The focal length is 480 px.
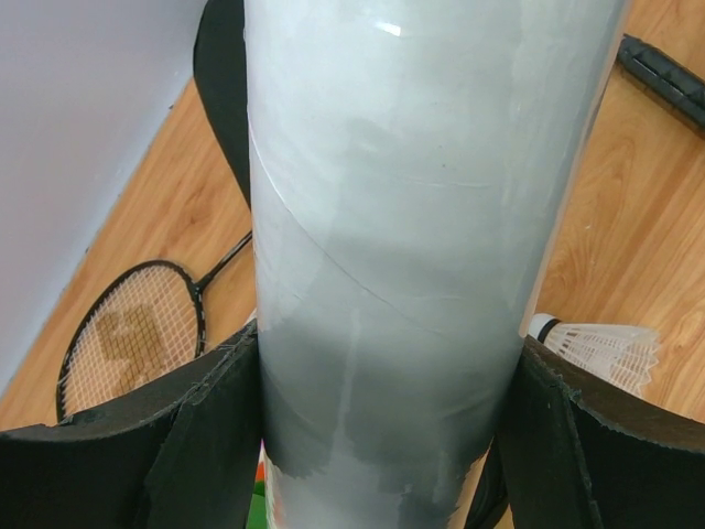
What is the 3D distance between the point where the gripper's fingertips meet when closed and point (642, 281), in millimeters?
242

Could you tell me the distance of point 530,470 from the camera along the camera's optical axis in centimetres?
10.0

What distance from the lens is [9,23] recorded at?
0.524 metres

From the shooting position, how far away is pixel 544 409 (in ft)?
0.301

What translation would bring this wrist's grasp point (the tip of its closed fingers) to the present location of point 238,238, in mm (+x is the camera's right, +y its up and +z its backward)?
(-129, 46, -362)

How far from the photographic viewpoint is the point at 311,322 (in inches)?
3.43

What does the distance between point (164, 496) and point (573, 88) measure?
0.083 m

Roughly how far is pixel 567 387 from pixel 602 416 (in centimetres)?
1.4

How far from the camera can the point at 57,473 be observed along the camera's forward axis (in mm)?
50

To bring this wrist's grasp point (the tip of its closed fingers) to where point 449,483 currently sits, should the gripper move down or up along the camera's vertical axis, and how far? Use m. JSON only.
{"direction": "down", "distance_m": 0.031}

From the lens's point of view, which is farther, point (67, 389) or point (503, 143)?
point (67, 389)

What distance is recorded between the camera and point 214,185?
0.556 m

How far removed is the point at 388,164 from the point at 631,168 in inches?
13.03

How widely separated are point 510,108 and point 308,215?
0.034 metres

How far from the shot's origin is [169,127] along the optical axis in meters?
0.639

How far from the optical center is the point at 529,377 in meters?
0.101

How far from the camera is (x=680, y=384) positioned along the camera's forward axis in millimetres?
278

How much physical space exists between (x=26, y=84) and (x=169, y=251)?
0.240 meters

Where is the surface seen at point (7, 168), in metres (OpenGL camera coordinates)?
(-0.397, 0.111, -0.575)

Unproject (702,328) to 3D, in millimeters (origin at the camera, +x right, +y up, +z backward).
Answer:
(219, -40, -279)

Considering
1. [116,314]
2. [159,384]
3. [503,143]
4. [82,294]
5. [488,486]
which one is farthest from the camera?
[82,294]

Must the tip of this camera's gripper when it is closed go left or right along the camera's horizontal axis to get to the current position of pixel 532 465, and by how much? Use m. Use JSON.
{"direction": "right", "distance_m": 0.029}

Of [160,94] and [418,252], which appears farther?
[160,94]

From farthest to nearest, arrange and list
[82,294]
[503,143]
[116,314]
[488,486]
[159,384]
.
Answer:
[82,294]
[116,314]
[488,486]
[159,384]
[503,143]

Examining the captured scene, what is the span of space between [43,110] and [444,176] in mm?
648

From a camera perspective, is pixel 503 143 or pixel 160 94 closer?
pixel 503 143

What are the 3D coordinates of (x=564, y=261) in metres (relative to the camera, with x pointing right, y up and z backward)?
(0.154, 0.002, -0.335)
